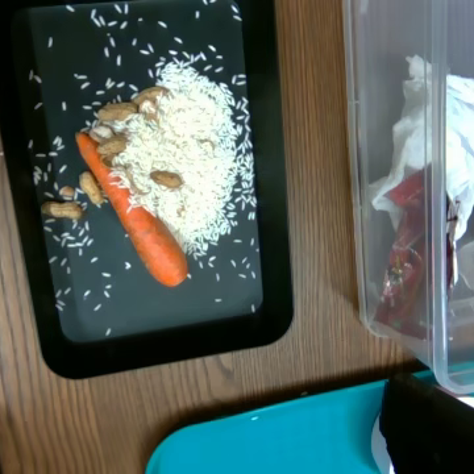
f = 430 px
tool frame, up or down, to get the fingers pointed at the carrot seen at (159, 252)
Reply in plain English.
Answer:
It's down.
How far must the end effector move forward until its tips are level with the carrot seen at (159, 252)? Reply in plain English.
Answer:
The carrot seen at (159, 252) is 204 millimeters ahead.
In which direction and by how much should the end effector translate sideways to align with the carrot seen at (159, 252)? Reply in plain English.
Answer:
Roughly 15 millimeters left.
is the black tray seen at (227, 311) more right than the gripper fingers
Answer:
Yes.
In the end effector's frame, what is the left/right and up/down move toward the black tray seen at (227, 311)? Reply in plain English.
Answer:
Move 38 millimeters right and 137 millimeters down.
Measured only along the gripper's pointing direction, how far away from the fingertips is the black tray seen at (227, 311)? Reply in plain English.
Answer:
The black tray seen at (227, 311): 220 millimeters.
